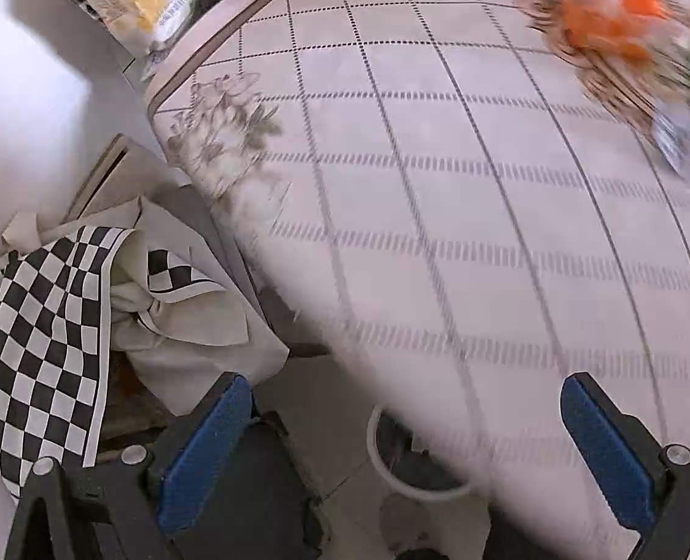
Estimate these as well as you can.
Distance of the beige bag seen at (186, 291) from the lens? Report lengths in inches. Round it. 22
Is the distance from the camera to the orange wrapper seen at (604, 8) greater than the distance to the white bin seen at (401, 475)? no
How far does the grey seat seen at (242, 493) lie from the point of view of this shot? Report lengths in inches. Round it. 28
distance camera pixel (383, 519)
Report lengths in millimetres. 836
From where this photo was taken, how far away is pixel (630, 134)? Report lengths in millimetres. 183
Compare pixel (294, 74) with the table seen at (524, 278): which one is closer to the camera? table seen at (524, 278)
